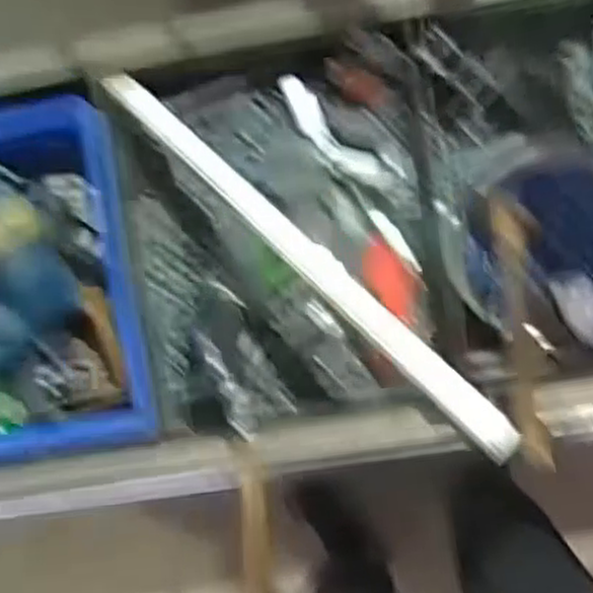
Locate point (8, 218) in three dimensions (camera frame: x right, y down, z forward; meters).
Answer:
(-0.274, -0.074, 0.749)

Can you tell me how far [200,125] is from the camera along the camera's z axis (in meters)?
0.87

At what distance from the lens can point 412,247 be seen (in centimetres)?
85.0

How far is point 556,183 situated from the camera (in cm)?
82.5

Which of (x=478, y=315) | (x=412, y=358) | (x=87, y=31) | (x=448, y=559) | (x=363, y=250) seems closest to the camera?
(x=412, y=358)

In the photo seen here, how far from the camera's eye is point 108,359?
32.42 inches

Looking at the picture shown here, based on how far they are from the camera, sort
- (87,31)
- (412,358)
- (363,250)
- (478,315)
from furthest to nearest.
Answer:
1. (87,31)
2. (363,250)
3. (478,315)
4. (412,358)

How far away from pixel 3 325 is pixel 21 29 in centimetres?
75.6

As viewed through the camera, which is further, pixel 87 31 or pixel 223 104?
pixel 87 31

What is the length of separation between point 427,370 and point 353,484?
0.66 m

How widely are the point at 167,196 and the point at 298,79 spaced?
0.20m

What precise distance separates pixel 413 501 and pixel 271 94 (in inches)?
27.14

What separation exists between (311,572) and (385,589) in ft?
0.39

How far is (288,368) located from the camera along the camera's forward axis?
88.3cm

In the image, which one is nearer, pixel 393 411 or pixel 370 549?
pixel 393 411

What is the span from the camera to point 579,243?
81.5cm

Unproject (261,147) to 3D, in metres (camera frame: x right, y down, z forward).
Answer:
(-0.039, -0.167, 0.874)

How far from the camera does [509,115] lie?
878 millimetres

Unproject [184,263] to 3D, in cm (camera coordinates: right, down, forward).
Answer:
(-12.8, -3.8, 89.5)

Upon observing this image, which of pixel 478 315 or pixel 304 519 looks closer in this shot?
pixel 478 315

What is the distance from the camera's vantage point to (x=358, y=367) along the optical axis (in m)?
0.86

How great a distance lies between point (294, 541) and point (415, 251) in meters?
0.61

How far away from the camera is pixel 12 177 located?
0.81 metres
